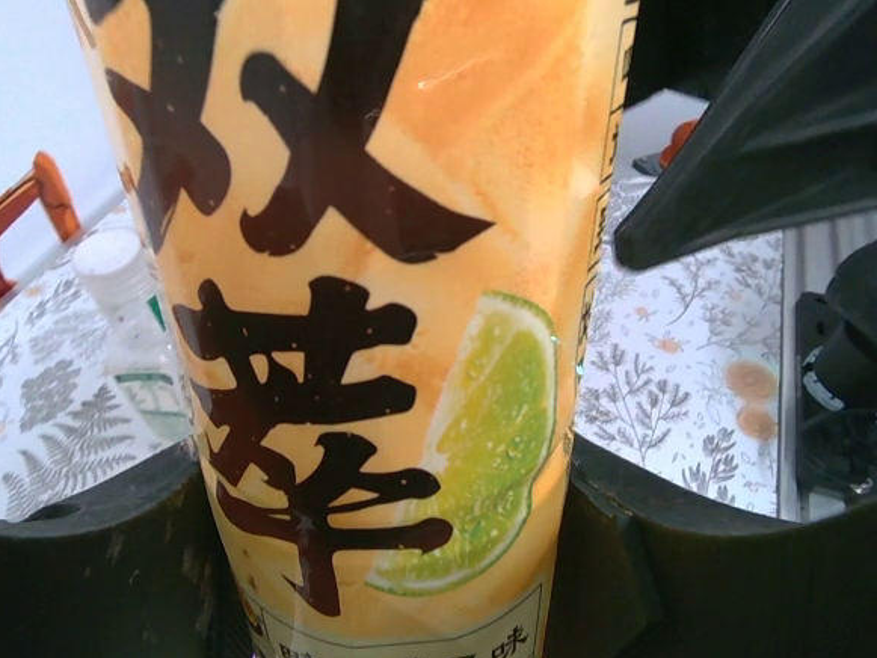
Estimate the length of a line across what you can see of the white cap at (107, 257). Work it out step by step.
Physical size ≈ 4.4 cm
Edge pixels: (96, 231), (127, 301)
Size in pixels = √((127 − 96)² + (301 − 231)²) = 77 px
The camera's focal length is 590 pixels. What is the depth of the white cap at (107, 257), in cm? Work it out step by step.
Depth = focal length × physical size ÷ size in pixels = 590 × 4.4 ÷ 77 = 33.7 cm
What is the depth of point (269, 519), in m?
0.074
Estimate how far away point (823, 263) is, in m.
0.556
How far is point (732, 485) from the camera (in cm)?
42.1
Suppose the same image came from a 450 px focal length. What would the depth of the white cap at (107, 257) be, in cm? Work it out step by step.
Depth = focal length × physical size ÷ size in pixels = 450 × 4.4 ÷ 77 = 25.7 cm
